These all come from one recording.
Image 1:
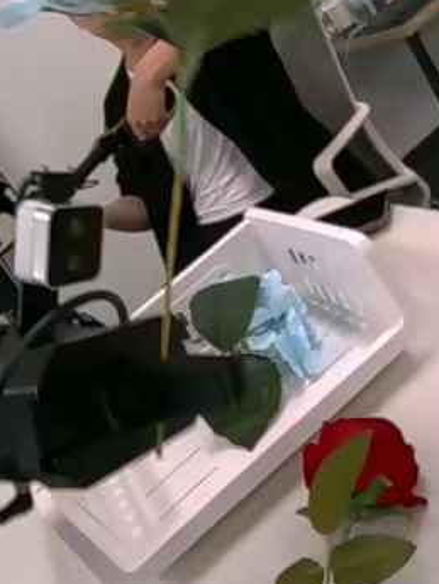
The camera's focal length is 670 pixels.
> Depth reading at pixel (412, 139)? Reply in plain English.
Relative to the camera, pixel (412, 139) sits at a depth of 2.88 m.
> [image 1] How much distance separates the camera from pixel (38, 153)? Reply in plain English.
From where the picture was taken, pixel (38, 153) is about 2.24 m away.
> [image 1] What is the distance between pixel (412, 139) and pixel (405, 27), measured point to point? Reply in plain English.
The distance of pixel (412, 139) from pixel (405, 27) is about 1.23 m.
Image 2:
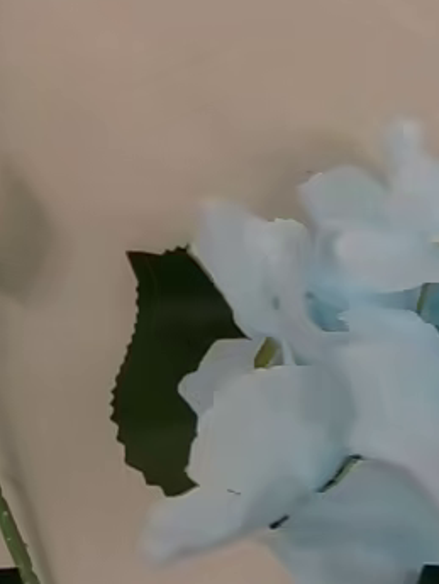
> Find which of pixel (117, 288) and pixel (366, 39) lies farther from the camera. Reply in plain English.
Given pixel (117, 288) and pixel (366, 39), the farther one from the lens is pixel (117, 288).
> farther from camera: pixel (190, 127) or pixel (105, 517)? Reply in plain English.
Of pixel (190, 127) and pixel (105, 517), the one sitting further away is pixel (105, 517).
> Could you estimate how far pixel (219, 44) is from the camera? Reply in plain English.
Seen from the camera, pixel (219, 44) lies at a depth of 0.21 m.
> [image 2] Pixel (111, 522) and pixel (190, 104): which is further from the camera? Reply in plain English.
Of pixel (111, 522) and pixel (190, 104), the more remote from the camera is pixel (111, 522).
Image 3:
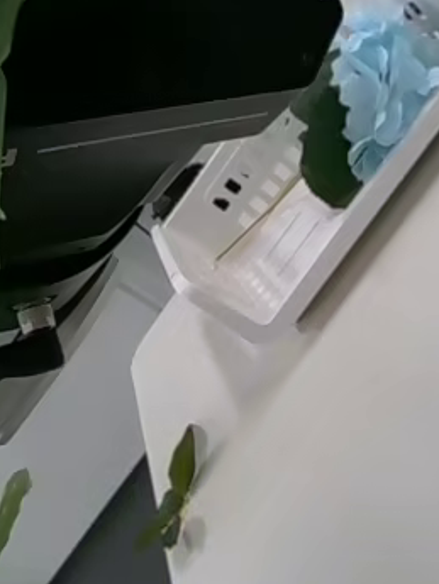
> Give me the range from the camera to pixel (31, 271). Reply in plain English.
The camera sees pixel (31, 271) at a depth of 0.18 m.
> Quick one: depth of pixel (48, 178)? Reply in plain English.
Pixel (48, 178) appears at a camera distance of 0.13 m.
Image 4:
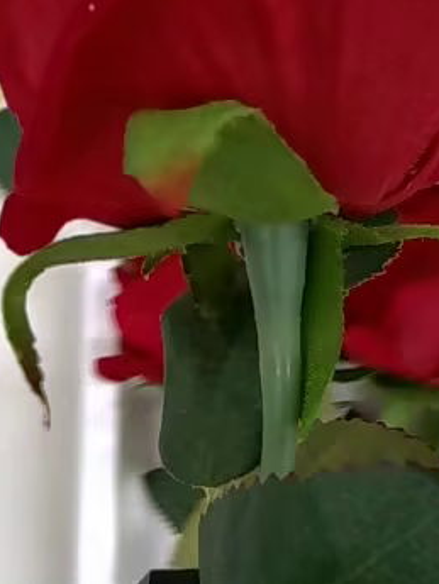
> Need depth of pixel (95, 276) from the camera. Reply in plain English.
Pixel (95, 276) lies at roughly 0.27 m from the camera.
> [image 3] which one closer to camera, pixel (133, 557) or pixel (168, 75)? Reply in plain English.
The nearer to the camera, of pixel (133, 557) and pixel (168, 75), is pixel (168, 75).
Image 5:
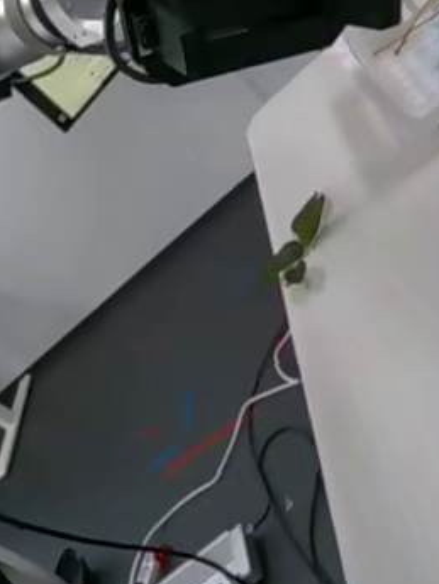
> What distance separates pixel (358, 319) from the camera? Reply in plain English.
Pixel (358, 319) sits 0.62 m from the camera.
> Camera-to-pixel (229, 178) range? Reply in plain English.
Measured from the camera, pixel (229, 178) is 2.77 m away.
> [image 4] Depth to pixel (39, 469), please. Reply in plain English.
The depth of pixel (39, 469) is 0.29 m.
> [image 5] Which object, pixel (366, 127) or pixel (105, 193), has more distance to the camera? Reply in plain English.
Measured from the camera, the farther of pixel (366, 127) and pixel (105, 193) is pixel (105, 193).
